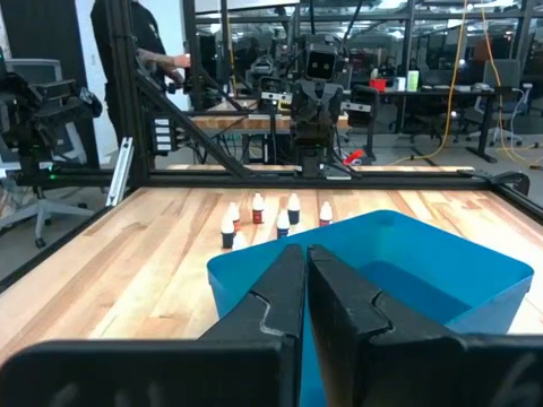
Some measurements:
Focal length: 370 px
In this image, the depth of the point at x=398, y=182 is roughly 0.743 m.
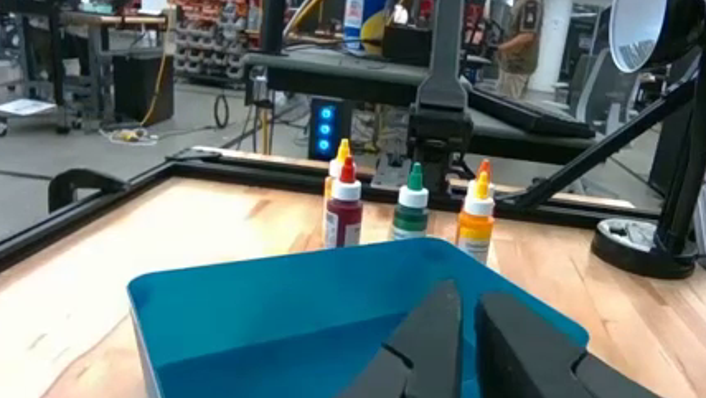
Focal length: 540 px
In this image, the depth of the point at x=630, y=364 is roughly 0.450 m.
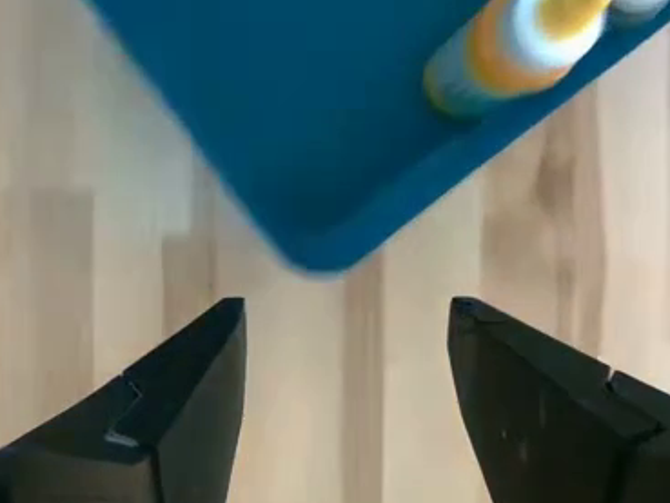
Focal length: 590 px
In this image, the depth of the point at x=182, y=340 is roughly 0.085 m.
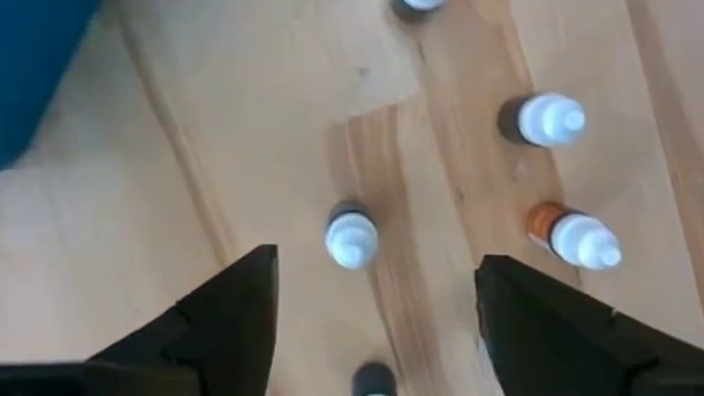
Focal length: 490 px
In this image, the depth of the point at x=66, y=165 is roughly 0.192 m.
